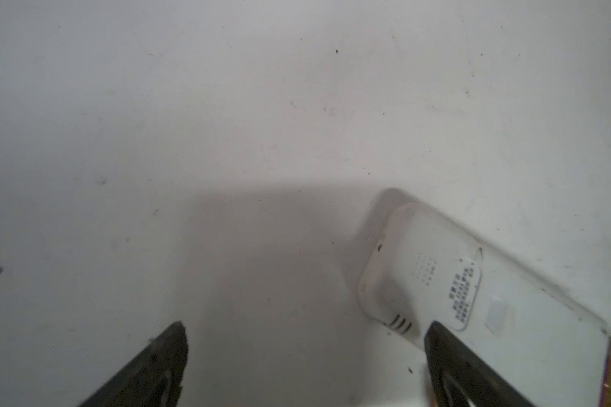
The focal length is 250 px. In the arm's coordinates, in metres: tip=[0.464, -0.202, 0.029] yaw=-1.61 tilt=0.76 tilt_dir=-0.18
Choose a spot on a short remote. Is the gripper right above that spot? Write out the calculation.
Short remote: at (468, 281)
Where the gripper would land: (295, 323)
Gap right in the picture ~ 0.077 m
Gap up in the picture ~ 0.017 m
Picture right, in the arm's axes = (cos(yaw), sin(yaw)) = (cos(-1.61), sin(-1.61)) = (-0.039, -0.999)
Picture up, in the arm's axes = (-sin(yaw), cos(yaw)) = (0.999, -0.039)
Move = gap right * picture right + gap up * picture up = 0.077 * (-0.039, -0.999) + 0.017 * (0.999, -0.039) = (0.014, -0.078) m
Goal = tip + move = (0.464, -0.202) + (0.014, -0.078) = (0.478, -0.280) m
Distance to move = sqrt(0.014**2 + (-0.078)**2) = 0.079 m
Lined up (within 0.02 m)? 0.079 >= 0.02, so no
